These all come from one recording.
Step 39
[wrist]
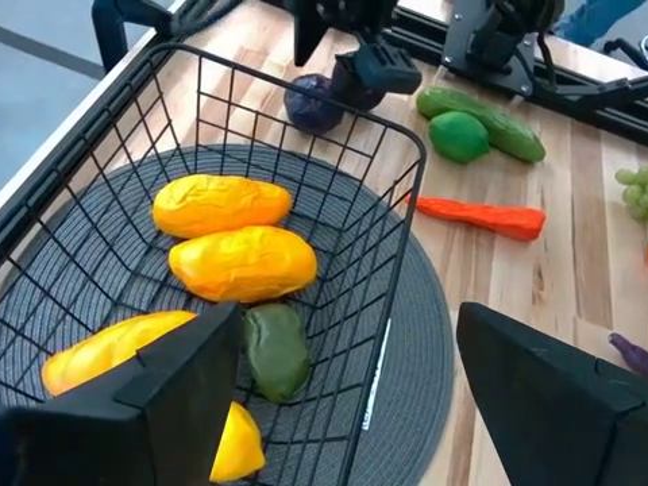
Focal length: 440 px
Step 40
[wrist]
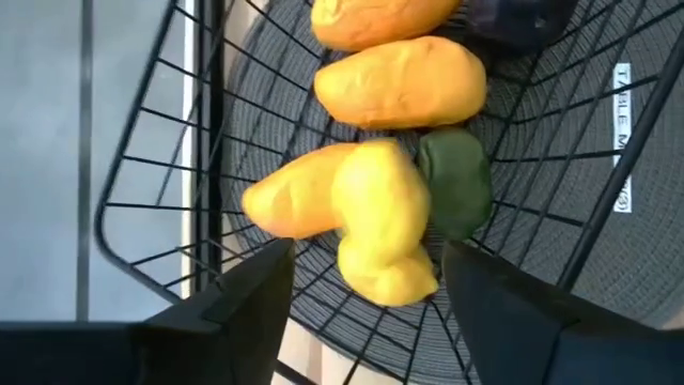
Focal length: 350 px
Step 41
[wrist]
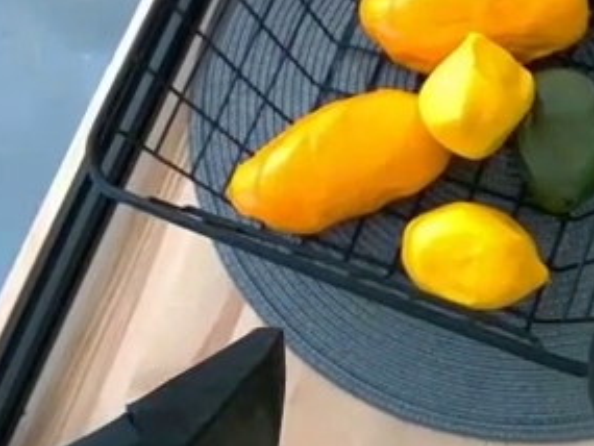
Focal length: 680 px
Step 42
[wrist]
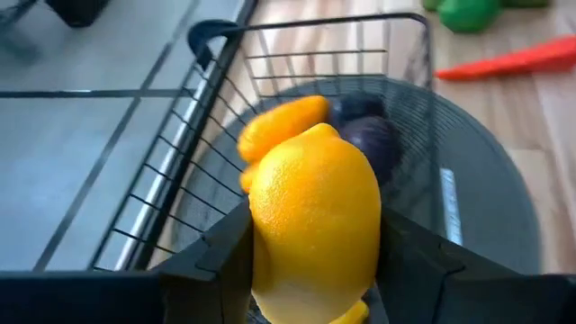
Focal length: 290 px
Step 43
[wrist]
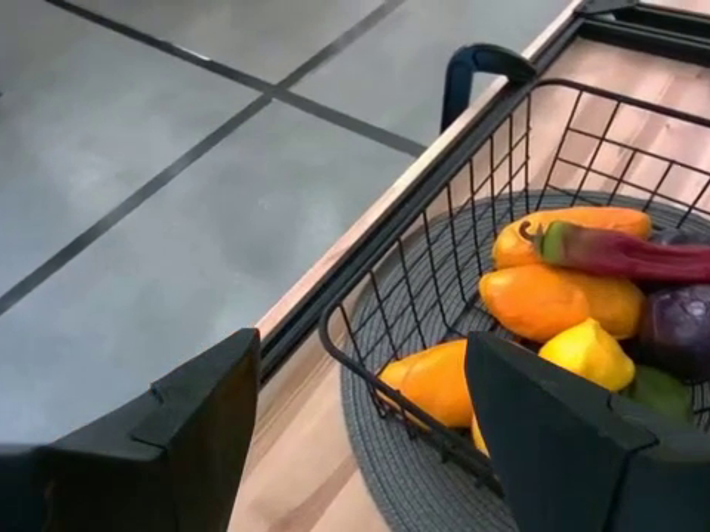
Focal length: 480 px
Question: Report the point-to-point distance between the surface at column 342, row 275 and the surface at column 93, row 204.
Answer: around 169.8 cm

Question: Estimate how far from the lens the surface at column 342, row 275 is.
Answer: around 40.7 cm

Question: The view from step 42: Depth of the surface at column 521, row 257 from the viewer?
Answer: around 24.3 cm

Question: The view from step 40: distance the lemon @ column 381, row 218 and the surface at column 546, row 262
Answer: around 13.1 cm

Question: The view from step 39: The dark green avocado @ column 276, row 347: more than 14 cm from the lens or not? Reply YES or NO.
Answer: YES

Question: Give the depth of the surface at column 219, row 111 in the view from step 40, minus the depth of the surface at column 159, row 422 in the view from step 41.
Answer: 23.2 cm

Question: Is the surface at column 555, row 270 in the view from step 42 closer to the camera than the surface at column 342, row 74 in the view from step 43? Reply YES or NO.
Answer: YES

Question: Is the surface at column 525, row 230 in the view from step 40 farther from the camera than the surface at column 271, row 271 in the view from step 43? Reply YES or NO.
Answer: NO

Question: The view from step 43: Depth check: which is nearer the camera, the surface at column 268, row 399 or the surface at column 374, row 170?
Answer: the surface at column 268, row 399

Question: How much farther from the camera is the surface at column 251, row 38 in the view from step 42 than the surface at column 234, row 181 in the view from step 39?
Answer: 14.2 cm

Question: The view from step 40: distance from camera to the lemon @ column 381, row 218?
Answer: around 18.6 cm

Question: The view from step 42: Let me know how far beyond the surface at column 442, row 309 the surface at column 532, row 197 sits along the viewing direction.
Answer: around 20.5 cm

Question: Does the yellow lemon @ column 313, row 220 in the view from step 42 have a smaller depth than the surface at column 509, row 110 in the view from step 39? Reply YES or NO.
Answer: YES

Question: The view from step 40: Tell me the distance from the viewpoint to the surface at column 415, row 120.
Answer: around 20.5 cm

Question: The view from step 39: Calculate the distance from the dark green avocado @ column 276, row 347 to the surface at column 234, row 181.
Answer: around 14.2 cm

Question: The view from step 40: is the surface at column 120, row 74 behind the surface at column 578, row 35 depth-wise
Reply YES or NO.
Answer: YES

